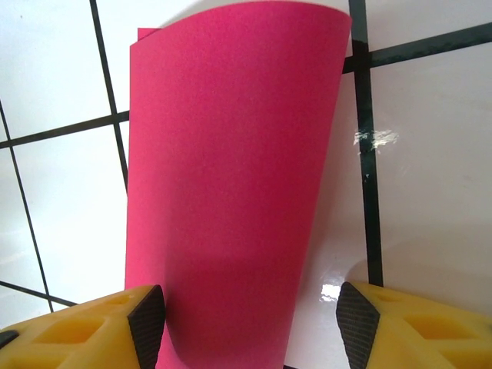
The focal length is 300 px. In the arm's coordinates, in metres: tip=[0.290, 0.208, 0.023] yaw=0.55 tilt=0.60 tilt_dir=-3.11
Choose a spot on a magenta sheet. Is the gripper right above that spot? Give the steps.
Magenta sheet: at (234, 84)
Where the gripper would land: (252, 299)
Error right in the picture ≈ 0.000 m
Error up in the picture ≈ 0.063 m
Picture right, in the arm's axes = (cos(yaw), sin(yaw)) = (cos(0.55), sin(0.55)) = (0.853, 0.523)
Picture up, in the arm's axes = (-sin(yaw), cos(yaw)) = (-0.523, 0.853)
Move = error right · picture right + error up · picture up = 0.000 · (0.853, 0.523) + 0.063 · (-0.523, 0.853) = (-0.033, 0.054) m
Target = tip + move = (0.290, 0.208) + (-0.033, 0.054) = (0.257, 0.262) m
Distance to move = √((-0.033)² + 0.054²) = 0.063 m
Lined up (within 0.02 m)? 0.063 ≥ 0.02, so no
